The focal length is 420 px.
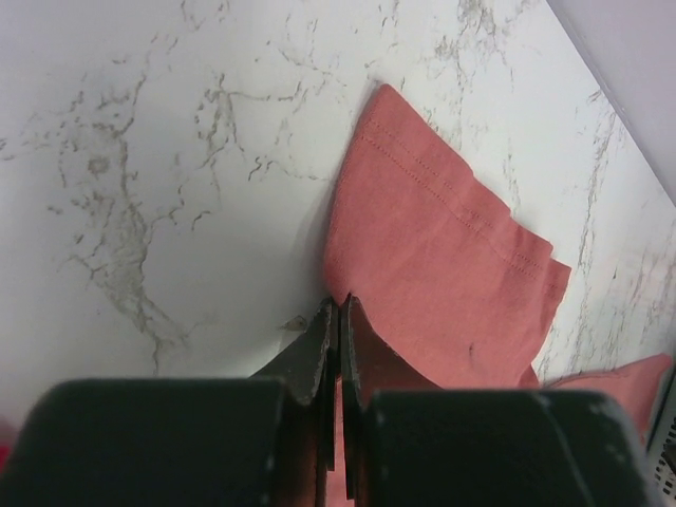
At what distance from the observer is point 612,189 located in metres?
0.292

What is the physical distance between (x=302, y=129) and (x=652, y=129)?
27.5cm

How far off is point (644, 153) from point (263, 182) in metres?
0.319

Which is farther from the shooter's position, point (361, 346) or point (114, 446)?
point (361, 346)

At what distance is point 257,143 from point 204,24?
3.2cm

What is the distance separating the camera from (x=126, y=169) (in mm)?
102

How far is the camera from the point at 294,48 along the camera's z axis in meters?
0.122

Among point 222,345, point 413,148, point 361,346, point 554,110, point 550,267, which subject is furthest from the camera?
point 550,267

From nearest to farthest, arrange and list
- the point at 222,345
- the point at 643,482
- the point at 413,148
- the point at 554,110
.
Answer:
the point at 643,482
the point at 222,345
the point at 413,148
the point at 554,110

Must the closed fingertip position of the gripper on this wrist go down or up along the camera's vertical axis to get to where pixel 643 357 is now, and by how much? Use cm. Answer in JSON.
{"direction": "down", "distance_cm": 9.6}

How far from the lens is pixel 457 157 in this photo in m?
0.172

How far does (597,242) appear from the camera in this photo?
29.6 centimetres

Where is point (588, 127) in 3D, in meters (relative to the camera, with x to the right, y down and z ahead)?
(0.148, -0.077, 0.248)

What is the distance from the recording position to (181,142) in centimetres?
10.8

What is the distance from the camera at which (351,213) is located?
147 mm

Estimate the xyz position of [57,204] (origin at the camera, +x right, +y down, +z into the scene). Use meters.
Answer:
(-0.066, -0.012, 0.095)

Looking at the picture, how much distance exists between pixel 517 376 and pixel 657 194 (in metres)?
0.234

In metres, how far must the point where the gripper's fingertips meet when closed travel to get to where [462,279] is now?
0.072

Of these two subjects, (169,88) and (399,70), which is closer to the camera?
(169,88)

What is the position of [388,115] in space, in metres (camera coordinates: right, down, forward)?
(0.016, -0.050, 0.147)

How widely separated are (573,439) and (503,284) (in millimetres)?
197

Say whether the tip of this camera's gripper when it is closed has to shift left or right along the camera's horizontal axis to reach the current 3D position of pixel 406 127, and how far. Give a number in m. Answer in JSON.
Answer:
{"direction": "right", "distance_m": 0.024}

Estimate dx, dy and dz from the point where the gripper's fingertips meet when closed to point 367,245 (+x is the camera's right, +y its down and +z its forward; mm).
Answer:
(10, -22, 5)

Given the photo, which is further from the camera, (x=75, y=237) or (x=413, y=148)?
(x=413, y=148)

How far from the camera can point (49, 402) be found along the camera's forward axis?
3.4cm

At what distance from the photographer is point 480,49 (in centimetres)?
17.2

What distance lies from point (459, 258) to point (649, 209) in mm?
266
